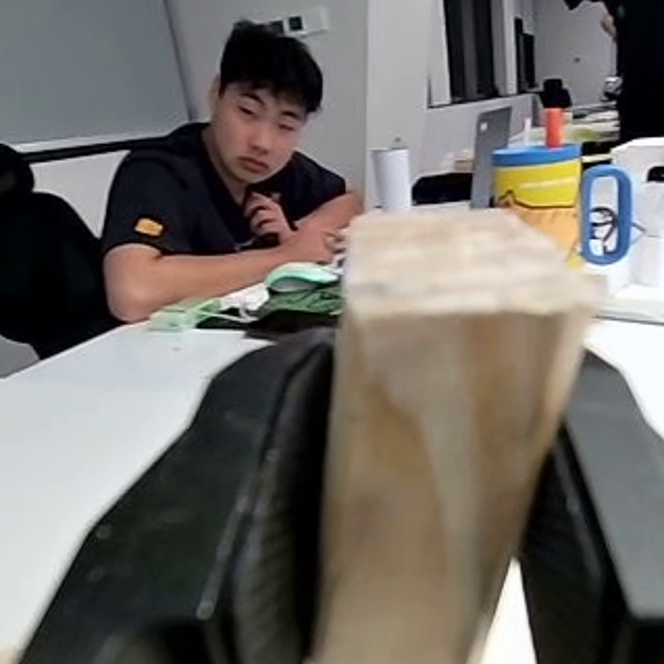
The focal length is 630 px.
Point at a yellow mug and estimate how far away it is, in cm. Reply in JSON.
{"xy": [542, 186], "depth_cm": 60.3}
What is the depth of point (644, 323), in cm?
63.9
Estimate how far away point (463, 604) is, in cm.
7.7
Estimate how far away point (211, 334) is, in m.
0.759
